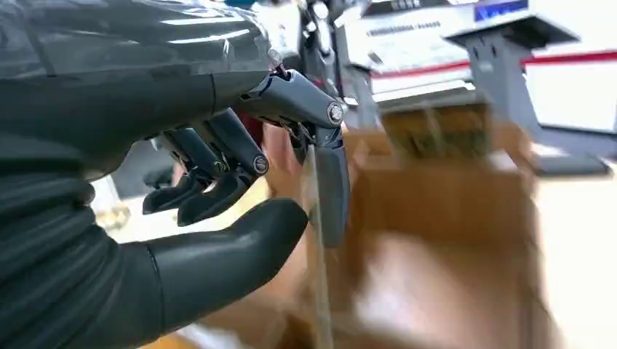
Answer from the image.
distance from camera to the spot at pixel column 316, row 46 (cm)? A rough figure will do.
about 212 cm

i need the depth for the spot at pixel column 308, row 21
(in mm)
about 2076 mm

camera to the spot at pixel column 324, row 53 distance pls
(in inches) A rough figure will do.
about 83 in

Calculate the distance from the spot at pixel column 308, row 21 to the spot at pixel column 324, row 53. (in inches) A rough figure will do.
about 9 in

